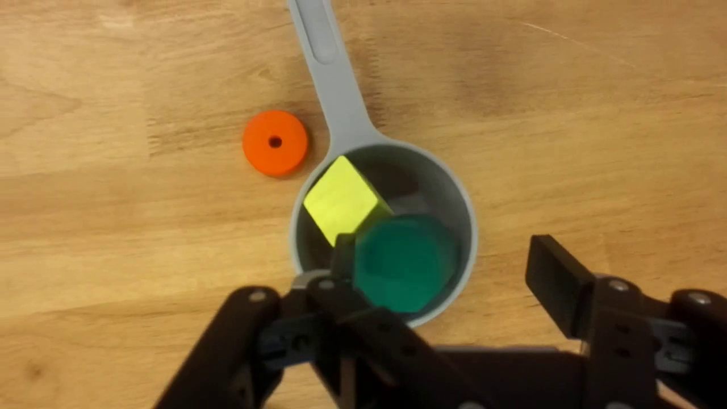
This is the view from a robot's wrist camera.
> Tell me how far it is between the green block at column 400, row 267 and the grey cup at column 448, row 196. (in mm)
53 mm.
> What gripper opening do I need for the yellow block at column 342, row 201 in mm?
30 mm.
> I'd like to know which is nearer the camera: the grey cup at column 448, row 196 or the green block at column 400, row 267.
The green block.
